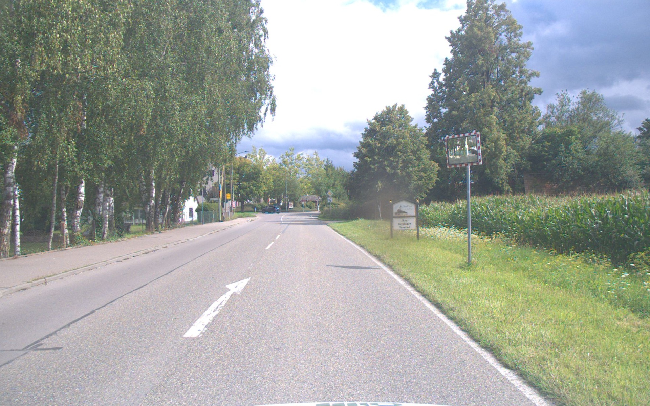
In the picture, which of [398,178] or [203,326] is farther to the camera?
[398,178]

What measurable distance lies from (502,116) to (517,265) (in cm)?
4930

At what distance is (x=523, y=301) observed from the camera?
8118 millimetres

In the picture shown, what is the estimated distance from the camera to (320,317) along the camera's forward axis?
7160 millimetres

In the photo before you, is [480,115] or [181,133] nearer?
[181,133]

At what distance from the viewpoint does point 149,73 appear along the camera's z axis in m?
18.4

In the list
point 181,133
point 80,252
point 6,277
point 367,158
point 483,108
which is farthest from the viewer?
point 483,108

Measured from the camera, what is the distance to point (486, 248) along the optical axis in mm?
18250

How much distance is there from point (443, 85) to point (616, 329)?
56719 mm

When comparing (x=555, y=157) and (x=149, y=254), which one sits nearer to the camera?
(x=149, y=254)

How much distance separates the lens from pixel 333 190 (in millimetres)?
73189

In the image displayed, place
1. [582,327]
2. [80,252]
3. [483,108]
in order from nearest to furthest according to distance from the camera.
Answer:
[582,327] < [80,252] < [483,108]

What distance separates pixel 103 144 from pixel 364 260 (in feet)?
34.0

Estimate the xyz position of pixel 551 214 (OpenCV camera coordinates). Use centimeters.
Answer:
(776, 50, 1915)

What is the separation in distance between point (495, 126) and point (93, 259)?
148 feet

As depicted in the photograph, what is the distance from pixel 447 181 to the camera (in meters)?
67.3

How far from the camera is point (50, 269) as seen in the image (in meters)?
12.0

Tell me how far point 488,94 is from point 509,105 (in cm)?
476

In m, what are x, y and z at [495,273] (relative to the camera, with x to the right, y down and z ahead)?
(3.54, 1.52, 11.76)

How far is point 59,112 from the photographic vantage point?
13780mm

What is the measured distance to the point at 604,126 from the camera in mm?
59543

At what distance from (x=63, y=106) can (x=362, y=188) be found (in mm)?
37199

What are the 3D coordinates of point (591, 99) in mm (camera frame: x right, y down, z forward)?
(29127, -10678, 60924)
